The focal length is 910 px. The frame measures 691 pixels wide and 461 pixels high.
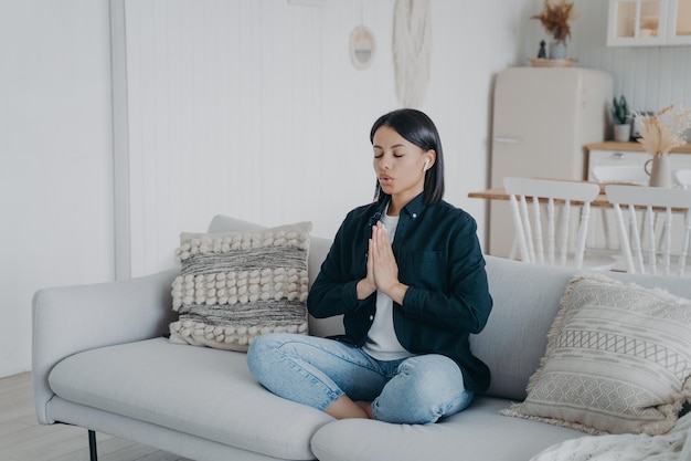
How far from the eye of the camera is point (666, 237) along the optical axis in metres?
3.49

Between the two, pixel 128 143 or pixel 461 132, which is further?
pixel 461 132

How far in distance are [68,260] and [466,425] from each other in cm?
239

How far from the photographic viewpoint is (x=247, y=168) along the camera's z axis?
4.64 meters

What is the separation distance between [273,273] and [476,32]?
159 inches

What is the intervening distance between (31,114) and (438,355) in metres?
2.29

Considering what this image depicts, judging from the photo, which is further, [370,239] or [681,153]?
[681,153]

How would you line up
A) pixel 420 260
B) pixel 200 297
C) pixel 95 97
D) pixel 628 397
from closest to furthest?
pixel 628 397
pixel 420 260
pixel 200 297
pixel 95 97

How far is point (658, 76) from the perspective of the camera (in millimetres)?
6664

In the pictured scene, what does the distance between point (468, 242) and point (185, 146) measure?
7.46 ft

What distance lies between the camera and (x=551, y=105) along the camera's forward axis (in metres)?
6.33

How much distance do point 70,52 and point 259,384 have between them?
6.90 feet

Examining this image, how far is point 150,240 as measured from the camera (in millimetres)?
4180

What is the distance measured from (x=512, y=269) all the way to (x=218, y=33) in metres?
2.42

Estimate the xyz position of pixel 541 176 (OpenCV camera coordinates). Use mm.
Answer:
(1385, -382, 6465)

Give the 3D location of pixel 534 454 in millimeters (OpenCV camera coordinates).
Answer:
(398, 471, 1922)

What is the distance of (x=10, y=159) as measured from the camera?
3732mm

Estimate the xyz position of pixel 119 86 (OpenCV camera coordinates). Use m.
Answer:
(-0.99, -0.63, 4.02)

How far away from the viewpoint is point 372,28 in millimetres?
5426

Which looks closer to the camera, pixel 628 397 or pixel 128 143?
pixel 628 397

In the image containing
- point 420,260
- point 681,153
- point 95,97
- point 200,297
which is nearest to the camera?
point 420,260

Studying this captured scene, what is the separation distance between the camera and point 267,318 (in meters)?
2.76

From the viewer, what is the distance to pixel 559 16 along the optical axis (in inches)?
259
